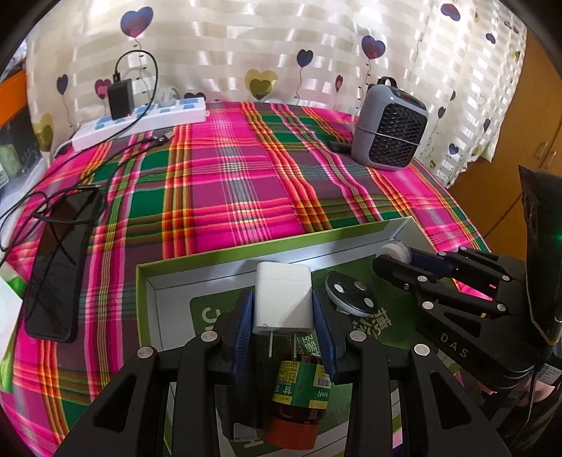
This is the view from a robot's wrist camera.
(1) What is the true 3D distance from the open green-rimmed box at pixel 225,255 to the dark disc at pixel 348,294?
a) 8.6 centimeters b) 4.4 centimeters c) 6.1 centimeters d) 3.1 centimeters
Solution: a
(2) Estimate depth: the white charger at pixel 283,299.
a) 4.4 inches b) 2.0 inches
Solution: a
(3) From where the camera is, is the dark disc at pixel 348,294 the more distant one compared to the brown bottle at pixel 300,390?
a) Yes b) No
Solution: a
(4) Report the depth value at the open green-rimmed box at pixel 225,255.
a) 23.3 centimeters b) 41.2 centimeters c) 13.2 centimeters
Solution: c
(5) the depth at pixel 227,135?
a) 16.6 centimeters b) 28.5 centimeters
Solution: b
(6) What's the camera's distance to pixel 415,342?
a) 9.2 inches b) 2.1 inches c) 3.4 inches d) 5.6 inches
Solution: d
